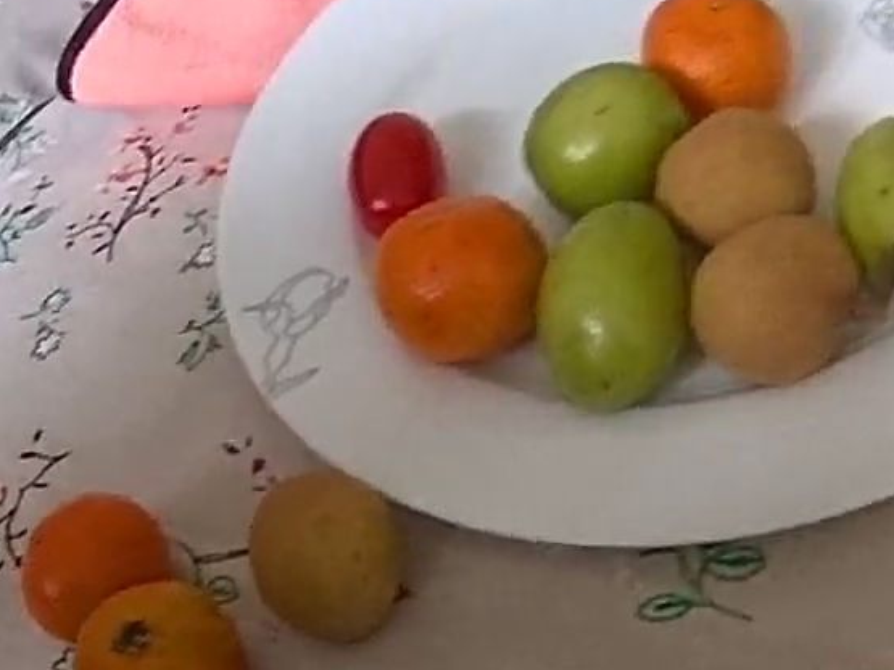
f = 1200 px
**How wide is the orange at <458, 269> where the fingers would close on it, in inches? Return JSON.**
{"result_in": 1.2}

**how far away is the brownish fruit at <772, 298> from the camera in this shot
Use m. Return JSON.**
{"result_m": 0.181}

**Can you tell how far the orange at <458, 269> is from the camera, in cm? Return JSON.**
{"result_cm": 20.7}

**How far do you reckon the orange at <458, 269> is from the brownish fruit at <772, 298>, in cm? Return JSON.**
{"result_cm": 5.5}

